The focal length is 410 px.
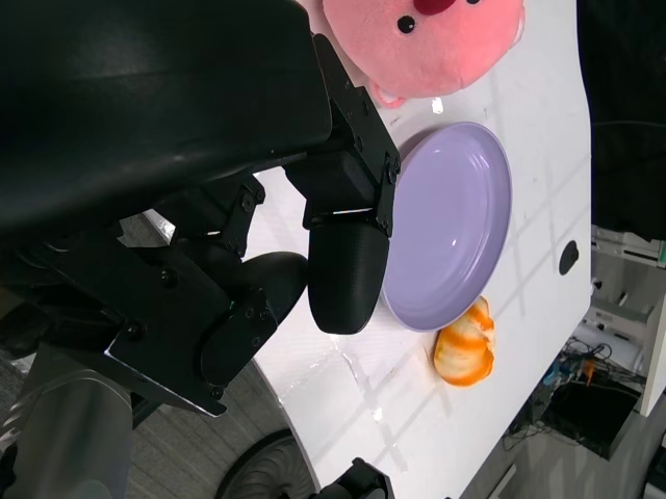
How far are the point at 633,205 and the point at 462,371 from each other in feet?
2.268

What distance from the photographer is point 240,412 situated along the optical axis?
1208 millimetres

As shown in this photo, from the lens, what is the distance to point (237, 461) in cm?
124.9

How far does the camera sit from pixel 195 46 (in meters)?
0.064

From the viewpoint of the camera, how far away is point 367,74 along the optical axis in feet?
0.891

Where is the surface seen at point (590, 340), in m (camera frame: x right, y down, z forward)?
(1.420, 0.514, 2.307)

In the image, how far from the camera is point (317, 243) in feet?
0.423

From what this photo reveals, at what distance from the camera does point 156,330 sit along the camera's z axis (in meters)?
0.082

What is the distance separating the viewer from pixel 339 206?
13.0cm

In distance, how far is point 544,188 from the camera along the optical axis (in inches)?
21.44

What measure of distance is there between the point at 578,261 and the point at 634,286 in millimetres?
2859

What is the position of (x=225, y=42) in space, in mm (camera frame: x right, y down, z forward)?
(-19, -35, 69)

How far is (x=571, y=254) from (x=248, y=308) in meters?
0.695

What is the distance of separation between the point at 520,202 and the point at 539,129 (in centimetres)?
8.9

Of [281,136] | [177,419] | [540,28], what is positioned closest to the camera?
[281,136]

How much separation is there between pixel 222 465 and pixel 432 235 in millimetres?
1125

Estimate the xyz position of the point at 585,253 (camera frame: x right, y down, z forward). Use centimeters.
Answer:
(42.5, 0.6, 70.6)

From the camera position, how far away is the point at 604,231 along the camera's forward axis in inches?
38.07

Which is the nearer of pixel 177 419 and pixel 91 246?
pixel 91 246

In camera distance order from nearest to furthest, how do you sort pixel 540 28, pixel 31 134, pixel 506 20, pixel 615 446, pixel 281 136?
pixel 31 134 → pixel 281 136 → pixel 506 20 → pixel 540 28 → pixel 615 446

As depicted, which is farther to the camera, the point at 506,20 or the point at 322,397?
the point at 322,397

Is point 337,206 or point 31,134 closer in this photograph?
point 31,134
